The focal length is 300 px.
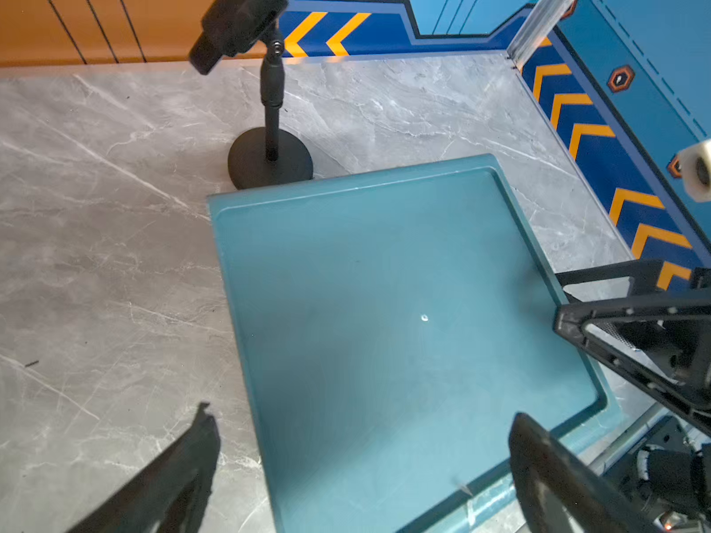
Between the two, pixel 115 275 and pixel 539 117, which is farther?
pixel 539 117

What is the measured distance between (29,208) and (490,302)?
47.1cm

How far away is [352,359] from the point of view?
14.7 cm

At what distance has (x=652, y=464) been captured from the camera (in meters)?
0.396

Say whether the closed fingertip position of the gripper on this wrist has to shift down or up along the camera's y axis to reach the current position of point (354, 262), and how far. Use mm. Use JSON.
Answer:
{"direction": "up", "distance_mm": 51}

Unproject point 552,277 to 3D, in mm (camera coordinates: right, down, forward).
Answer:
(129, 7, 190)

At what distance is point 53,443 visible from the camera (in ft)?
0.920

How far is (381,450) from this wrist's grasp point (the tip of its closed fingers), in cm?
5.1

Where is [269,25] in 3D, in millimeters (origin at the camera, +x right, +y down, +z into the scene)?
(-69, -182, 242)

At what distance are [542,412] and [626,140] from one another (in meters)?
0.682

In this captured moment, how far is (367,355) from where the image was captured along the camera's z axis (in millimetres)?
150

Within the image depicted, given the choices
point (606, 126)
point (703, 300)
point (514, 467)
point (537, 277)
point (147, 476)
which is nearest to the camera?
point (147, 476)

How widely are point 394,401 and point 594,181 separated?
759mm

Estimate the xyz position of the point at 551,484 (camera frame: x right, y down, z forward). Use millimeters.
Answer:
(51, 53, 76)

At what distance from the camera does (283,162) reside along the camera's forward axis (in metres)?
0.417

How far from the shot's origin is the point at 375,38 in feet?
1.841

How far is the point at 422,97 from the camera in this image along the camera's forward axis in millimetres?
557

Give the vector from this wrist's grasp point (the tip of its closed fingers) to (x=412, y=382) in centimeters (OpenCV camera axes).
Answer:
(2.5, 0.6, 5.4)

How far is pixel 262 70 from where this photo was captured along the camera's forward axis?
29.3 cm

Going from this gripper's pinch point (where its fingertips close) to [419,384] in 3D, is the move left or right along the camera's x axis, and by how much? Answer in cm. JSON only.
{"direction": "right", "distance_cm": 2.9}

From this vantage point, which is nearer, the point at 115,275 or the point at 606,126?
the point at 115,275

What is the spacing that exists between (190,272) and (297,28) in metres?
0.415

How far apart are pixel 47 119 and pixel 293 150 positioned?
290mm

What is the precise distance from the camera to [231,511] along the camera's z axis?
0.293 metres

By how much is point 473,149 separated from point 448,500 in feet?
1.763

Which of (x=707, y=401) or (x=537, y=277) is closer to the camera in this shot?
(x=707, y=401)

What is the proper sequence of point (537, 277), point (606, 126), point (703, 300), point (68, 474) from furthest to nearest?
point (606, 126) → point (68, 474) → point (537, 277) → point (703, 300)
